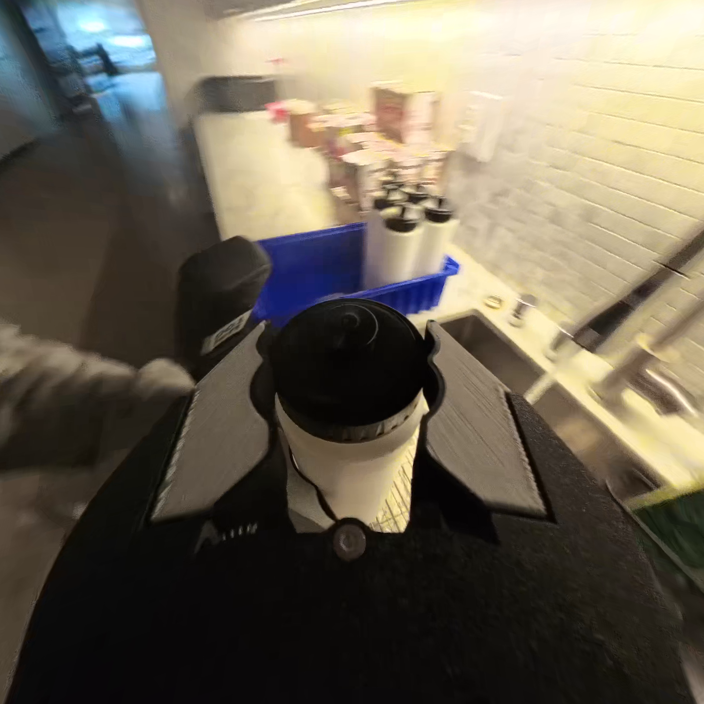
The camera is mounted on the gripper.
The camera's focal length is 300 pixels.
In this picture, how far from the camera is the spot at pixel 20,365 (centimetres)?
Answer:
22.8 centimetres.
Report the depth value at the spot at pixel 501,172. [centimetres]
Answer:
65.5 centimetres.
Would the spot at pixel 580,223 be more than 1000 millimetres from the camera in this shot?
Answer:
No.
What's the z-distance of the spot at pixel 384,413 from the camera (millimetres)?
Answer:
112 millimetres.
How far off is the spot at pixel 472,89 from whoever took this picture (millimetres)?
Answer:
667 millimetres.
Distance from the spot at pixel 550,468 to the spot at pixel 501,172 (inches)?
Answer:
30.7 inches.
